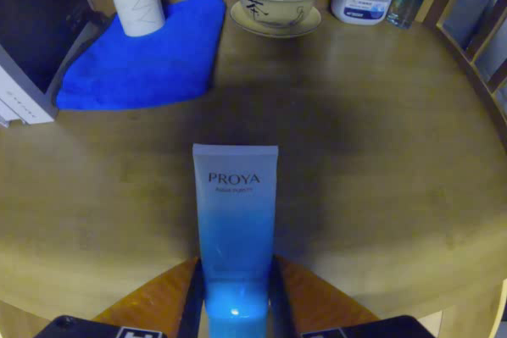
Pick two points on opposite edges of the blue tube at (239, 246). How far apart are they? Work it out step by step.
Real span ≈ 3.3 cm
Edge pixels: (199, 245), (273, 248)
Apparent span = √((273 - 199)² + (248 - 245)²) = 74 px
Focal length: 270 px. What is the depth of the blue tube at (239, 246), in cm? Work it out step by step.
Distance = focal length · real span / apparent span = 270 · 3.3 / 74 = 12.0 cm
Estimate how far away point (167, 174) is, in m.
0.175
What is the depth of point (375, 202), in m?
0.161
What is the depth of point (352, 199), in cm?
16.3
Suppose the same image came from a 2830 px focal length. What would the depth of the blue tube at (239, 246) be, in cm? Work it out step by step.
Distance = focal length · real span / apparent span = 2830 · 3.3 / 74 = 126.2 cm
